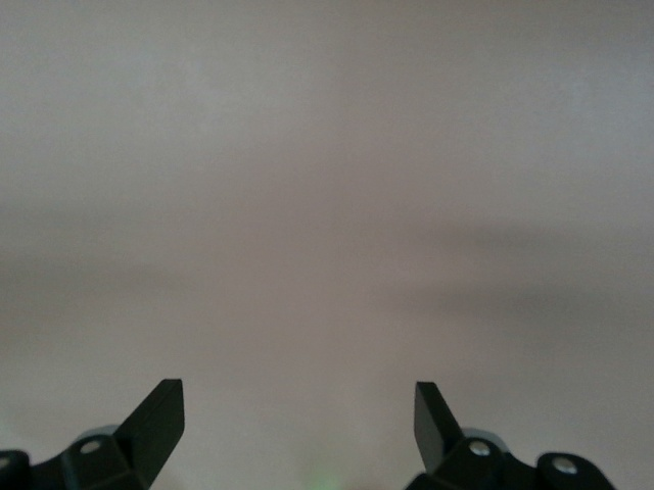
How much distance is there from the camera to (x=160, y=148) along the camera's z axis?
0.540 meters

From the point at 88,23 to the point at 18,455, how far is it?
574 millimetres

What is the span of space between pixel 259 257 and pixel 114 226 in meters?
0.216

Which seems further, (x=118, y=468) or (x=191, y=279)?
(x=191, y=279)

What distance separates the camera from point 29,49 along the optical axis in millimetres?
519

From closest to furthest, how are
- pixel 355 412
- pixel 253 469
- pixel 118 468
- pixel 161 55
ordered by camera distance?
pixel 118 468, pixel 161 55, pixel 355 412, pixel 253 469

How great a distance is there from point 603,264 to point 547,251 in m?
0.080

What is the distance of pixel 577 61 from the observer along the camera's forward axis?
0.482 meters

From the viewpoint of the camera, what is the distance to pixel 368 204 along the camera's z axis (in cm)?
54.2

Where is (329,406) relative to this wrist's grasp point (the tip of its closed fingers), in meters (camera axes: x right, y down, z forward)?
(0.011, 0.194, 0.460)

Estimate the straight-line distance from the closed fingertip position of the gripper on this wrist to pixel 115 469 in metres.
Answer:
0.078

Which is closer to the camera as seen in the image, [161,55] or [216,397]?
[161,55]

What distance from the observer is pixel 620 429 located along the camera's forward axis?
1.962 ft

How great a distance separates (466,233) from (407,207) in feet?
0.293

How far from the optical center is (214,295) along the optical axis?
1.934ft

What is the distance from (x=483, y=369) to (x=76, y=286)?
63.1 cm

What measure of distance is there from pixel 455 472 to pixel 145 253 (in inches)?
22.52

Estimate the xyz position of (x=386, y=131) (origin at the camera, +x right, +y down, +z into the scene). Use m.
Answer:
(0.075, -0.151, 0.517)

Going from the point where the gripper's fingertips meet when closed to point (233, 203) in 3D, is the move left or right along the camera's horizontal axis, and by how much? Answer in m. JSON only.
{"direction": "left", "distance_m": 0.124}

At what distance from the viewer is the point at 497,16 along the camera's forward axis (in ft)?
1.560

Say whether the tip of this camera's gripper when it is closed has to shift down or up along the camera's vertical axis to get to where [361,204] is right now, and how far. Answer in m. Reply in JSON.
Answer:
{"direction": "up", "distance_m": 0.117}

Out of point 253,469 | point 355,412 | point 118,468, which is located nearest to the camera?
point 118,468

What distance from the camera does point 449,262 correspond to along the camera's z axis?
1.818 ft

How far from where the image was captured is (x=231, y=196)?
55.1cm

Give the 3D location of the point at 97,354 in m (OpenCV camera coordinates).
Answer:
(-0.372, 0.173, 0.628)

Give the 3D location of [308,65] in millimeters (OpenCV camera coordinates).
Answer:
(-28, -231, 503)

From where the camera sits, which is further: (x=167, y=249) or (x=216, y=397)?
(x=216, y=397)
